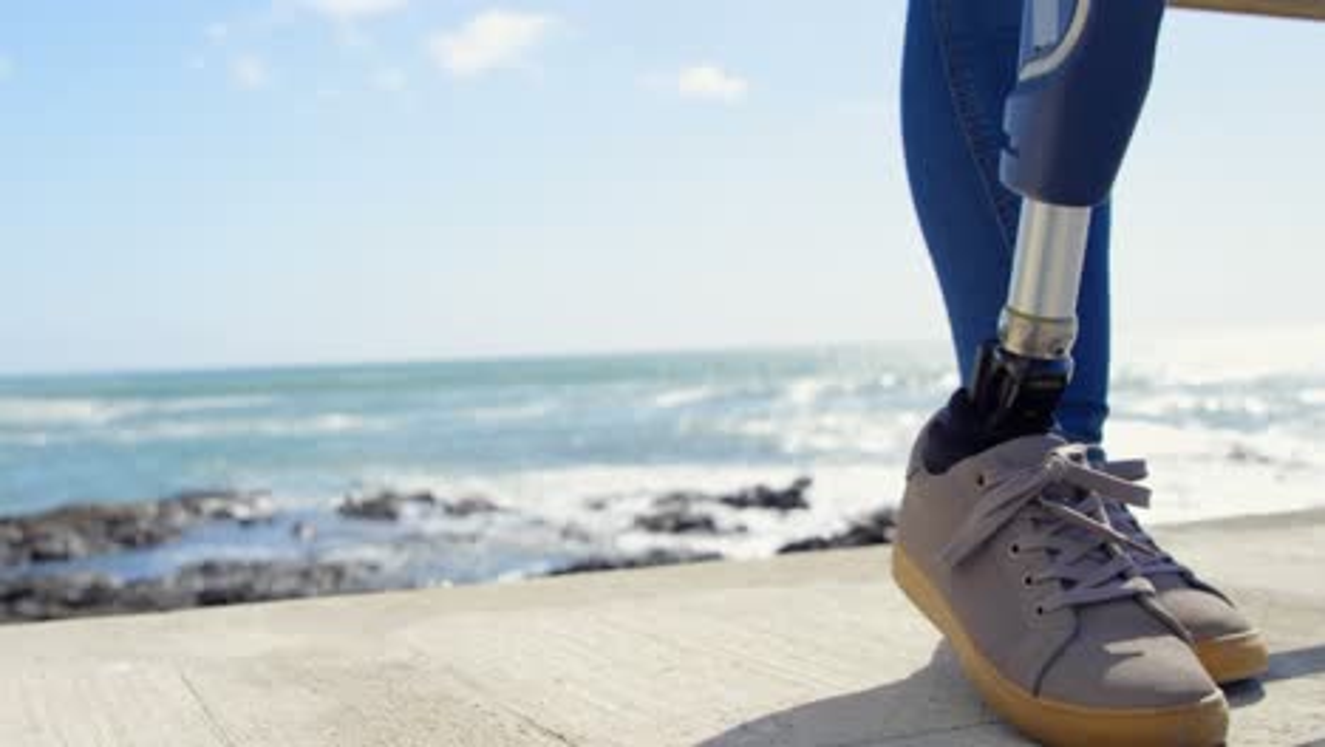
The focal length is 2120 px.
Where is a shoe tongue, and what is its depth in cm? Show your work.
Location: (1020, 451)
Opposite edges: (981, 459), (1065, 442)
Apparent span = sqrt((1065 - 981)**2 + (459 - 442)**2) = 86 px
Physical span ~ 4.6 cm
Distance from the camera = focal length * physical span / apparent span = 2120 * 4.6 / 86 = 113.4 cm
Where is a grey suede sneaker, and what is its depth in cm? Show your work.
Location: (1187, 592)
Opposite edges: (1091, 451), (1249, 677)
Apparent span = sqrt((1249 - 1091)**2 + (677 - 451)**2) = 276 px
Physical span ~ 15.3 cm
Distance from the camera = focal length * physical span / apparent span = 2120 * 15.3 / 276 = 117.5 cm
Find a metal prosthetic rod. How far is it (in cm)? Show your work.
Location: (1034, 326)
Opposite edges: (1003, 439), (1063, 207)
Apparent span = sqrt((1063 - 1003)**2 + (439 - 207)**2) = 240 px
Physical span ~ 12.5 cm
Distance from the camera = focal length * physical span / apparent span = 2120 * 12.5 / 240 = 110.4 cm
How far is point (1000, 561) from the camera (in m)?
1.147
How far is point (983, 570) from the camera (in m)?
1.157
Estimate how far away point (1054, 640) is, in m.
1.102
